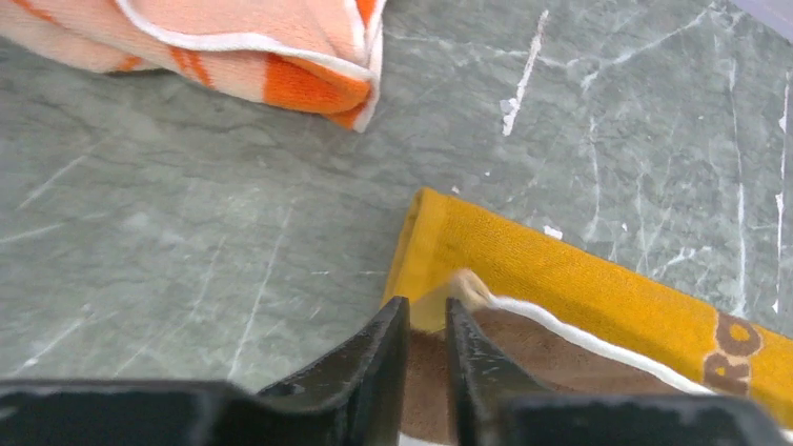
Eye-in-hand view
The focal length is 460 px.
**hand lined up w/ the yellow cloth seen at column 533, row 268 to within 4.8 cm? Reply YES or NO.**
NO

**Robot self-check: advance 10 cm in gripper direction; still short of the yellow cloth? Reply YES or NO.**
NO

